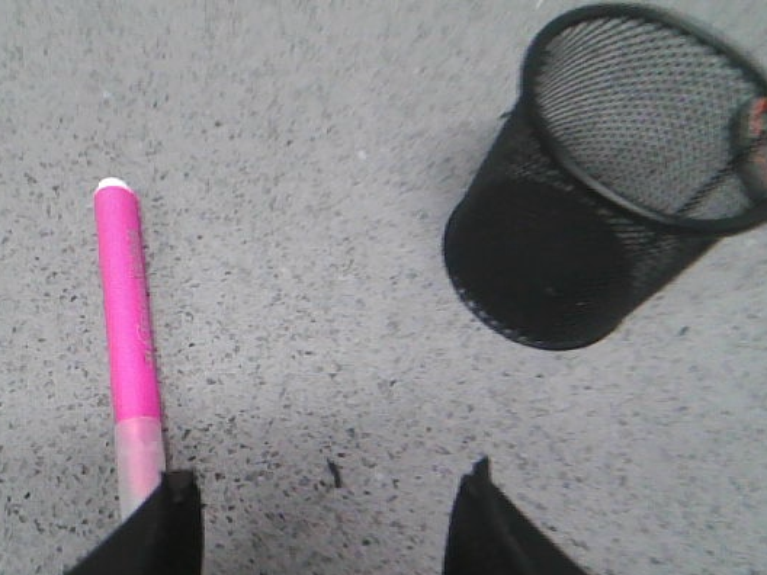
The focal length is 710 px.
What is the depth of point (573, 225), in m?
0.218
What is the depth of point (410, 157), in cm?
31.8
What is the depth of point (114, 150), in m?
0.295
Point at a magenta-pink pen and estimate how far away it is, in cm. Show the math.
Position in the image: (135, 395)
Endpoints: (107, 348), (151, 344)
Span in the image = √((151 - 107)² + (348 - 344)²) = 44 px
Real span ≈ 1.5 cm
Distance from the camera = focal length × real span / span in the image = 710 × 1.5 / 44 = 24.2 cm
